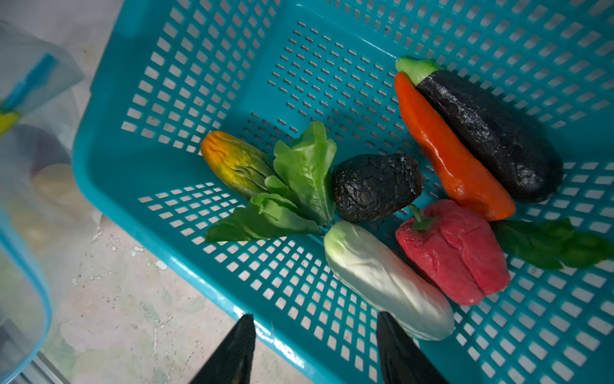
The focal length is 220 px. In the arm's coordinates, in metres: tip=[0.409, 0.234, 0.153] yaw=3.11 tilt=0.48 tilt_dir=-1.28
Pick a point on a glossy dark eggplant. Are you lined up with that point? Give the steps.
Glossy dark eggplant: at (481, 133)
Spot straight below the gripper: (326, 266)
Error right in the image ≈ 0.113 m
Error up in the image ≈ 0.097 m
Image right, in the arm's axes = (cos(yaw), sin(yaw)) = (cos(3.11), sin(3.11)) = (-1.000, 0.032)
Image up, in the arm's axes = (-sin(yaw), cos(yaw)) = (-0.032, -1.000)
Move = error right × image right + error up × image up = 0.113 × (-1.000, 0.032) + 0.097 × (-0.032, -1.000) = (-0.116, -0.093) m
Goal = tip + move = (0.409, 0.234) + (-0.116, -0.093) = (0.293, 0.141) m
Length of the move = √((-0.116)² + (-0.093)²) = 0.149 m
Lined up (within 0.02 m)? 0.149 ≥ 0.02, so no
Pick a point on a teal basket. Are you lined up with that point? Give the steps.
Teal basket: at (99, 133)
Spot straight below the gripper: (326, 266)
Error right in the image ≈ -0.154 m
Error up in the image ≈ 0.094 m
Image right, in the arm's axes = (cos(yaw), sin(yaw)) = (cos(3.11), sin(3.11)) = (-1.000, 0.032)
Image up, in the arm's axes = (-sin(yaw), cos(yaw)) = (-0.032, -1.000)
Move = error right × image right + error up × image up = -0.154 × (-1.000, 0.032) + 0.094 × (-0.032, -1.000) = (0.151, -0.099) m
Goal = tip + move = (0.409, 0.234) + (0.151, -0.099) = (0.560, 0.135) m
Length of the move = √(0.151² + (-0.099)²) = 0.181 m
Lined up (within 0.02 m)? 0.181 ≥ 0.02, so no
